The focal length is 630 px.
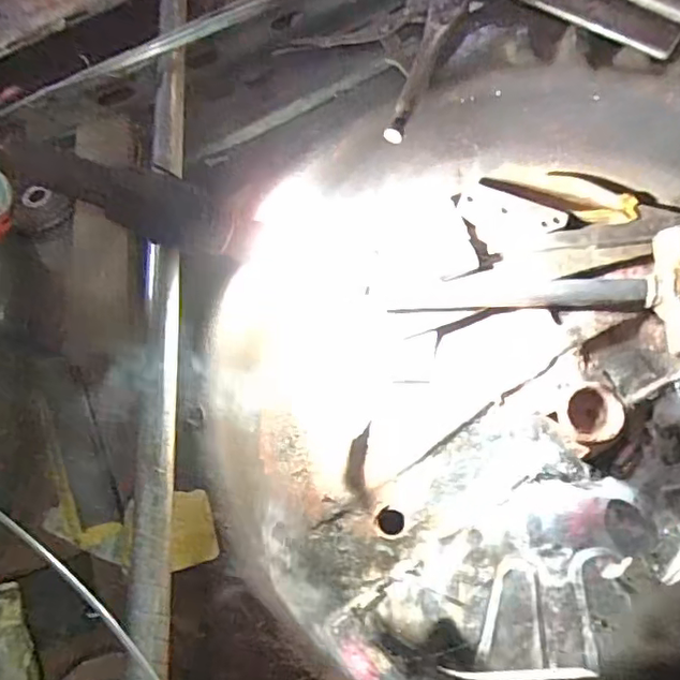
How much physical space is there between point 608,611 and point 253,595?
12.19 inches

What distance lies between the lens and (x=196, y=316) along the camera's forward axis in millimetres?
532

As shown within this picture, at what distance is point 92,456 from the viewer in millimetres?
458

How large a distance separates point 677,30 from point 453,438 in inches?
18.11

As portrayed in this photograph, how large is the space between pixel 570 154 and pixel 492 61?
14.2 cm

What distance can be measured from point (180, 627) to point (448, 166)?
538mm

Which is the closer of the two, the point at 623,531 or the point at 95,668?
the point at 95,668

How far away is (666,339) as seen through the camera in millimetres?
642

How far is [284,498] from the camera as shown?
1.866ft

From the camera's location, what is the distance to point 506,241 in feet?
2.26

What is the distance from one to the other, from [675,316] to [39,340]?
0.57 m

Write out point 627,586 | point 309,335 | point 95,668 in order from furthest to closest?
point 309,335, point 627,586, point 95,668

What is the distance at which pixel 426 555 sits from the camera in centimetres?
57.2

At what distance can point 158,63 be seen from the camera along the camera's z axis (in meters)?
0.64

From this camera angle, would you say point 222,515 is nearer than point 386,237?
Yes

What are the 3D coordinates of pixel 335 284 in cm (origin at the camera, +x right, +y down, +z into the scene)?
(-0.5, -5.6, 64.0)

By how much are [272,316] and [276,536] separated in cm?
20.3

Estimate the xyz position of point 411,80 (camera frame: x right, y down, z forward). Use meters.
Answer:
(0.070, -0.255, 0.619)

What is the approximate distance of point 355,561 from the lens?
578 mm

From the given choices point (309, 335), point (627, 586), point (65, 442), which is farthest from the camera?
point (309, 335)

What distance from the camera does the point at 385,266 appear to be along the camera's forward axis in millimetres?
666

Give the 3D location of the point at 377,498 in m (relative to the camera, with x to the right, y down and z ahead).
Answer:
(0.036, 0.152, 0.604)
